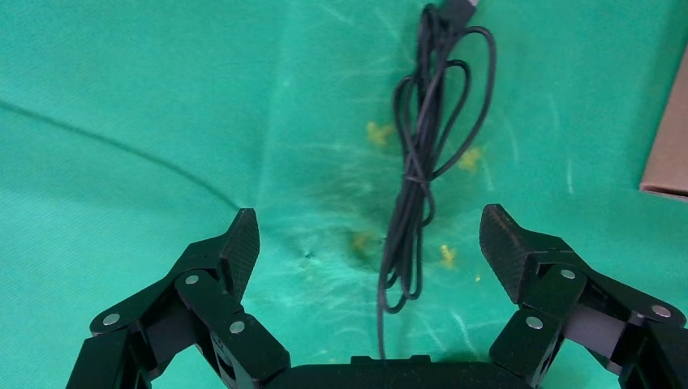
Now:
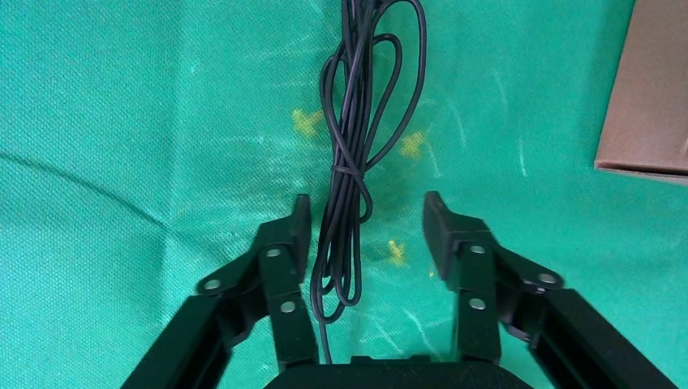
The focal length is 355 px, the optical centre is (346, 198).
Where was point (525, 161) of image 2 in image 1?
[572, 180]
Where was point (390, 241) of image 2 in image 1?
[443, 245]
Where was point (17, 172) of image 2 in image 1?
[139, 164]
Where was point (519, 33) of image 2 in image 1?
[575, 62]
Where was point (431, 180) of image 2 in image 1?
[484, 192]
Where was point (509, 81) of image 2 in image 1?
[563, 105]
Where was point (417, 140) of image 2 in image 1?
[474, 155]
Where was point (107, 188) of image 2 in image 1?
[207, 182]
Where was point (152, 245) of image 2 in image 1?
hidden
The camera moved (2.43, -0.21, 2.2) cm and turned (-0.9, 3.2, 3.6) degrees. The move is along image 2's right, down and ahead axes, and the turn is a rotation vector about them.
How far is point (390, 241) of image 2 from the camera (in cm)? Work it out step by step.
In image 1: (443, 245)
Lens distortion: small
Corrected for the turn = (443, 245) rotated by (0.9, -3.2, -3.6) degrees = (424, 233)
Parallax in x = 424 - 390 = 34 px
Pixels from centre = 424 - 346 = 78 px
Depth = (focal length · move right - pixels from centre · move ahead) / parallax = (355 · 2.43 - 78 · 2.2) / 34 = (862.65 - 171.6) / 34 = 691.05 / 34 = 20.3 cm
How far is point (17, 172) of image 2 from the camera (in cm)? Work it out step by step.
In image 1: (139, 164)
Lens distortion: small
Corrected for the turn = (139, 164) rotated by (0.9, -3.2, -3.6) degrees = (109, 171)
Parallax in x = 109 - 17 = 92 px
Pixels from centre = 109 - 346 = -237 px
Depth = (focal length · move right - pixels from centre · move ahead) / parallax = (355 · 2.43 - (-237) · 2.2) / 92 = (862.65 - (-521.4)) / 92 = 1384.05 / 92 = 15.0 cm
